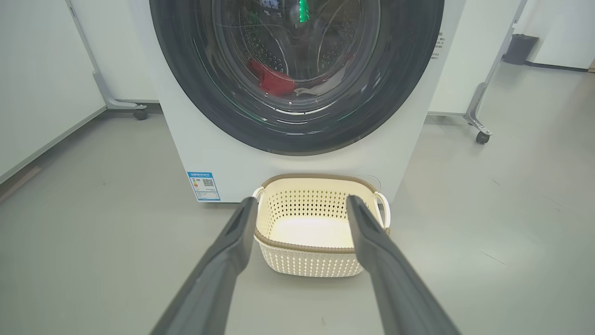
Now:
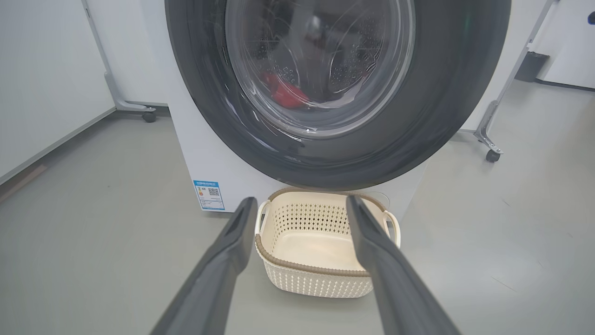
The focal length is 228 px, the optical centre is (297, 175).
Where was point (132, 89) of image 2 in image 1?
[122, 87]
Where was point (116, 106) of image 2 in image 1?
[106, 105]
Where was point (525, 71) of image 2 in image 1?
[514, 54]
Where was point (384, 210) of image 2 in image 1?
[374, 191]
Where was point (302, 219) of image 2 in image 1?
[296, 205]
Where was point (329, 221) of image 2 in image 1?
[323, 206]
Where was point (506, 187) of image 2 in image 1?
[496, 167]
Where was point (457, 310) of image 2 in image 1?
[448, 283]
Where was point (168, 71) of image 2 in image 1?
[157, 64]
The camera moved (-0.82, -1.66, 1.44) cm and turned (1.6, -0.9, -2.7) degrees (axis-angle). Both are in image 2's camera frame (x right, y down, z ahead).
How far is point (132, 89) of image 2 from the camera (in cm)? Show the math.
Match in image 1: (122, 87)
Lens distortion: small
Corrected for the turn = (122, 87) rotated by (-1.6, 0.9, 2.7) degrees = (134, 87)
Shift in x = 134 - 132 = 2 px, too small to triangulate
Estimated depth ≈ 100.1 cm
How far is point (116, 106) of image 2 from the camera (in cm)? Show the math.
Match in image 1: (106, 105)
Lens distortion: small
Corrected for the turn = (106, 105) rotated by (-1.6, 0.9, 2.7) degrees = (117, 104)
Shift in y = 104 - 106 = -2 px, too small to triangulate
Estimated depth ≈ 101.6 cm
